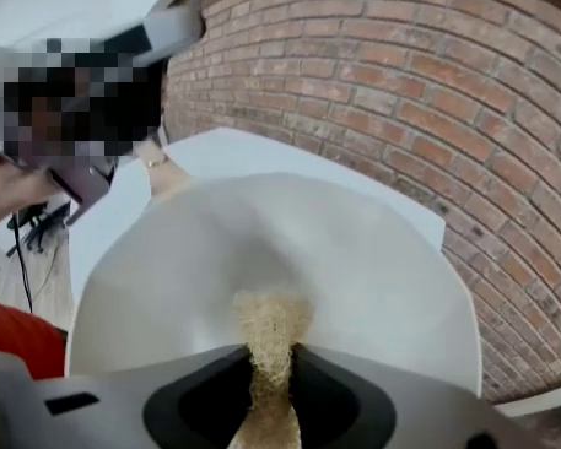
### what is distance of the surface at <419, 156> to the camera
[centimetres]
41.2cm

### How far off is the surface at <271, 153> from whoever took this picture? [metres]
0.521m

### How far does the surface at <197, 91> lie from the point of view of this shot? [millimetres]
968mm

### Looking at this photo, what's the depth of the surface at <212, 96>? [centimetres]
88.8cm

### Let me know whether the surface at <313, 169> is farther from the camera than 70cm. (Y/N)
N

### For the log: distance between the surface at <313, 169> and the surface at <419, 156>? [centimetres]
27.8cm

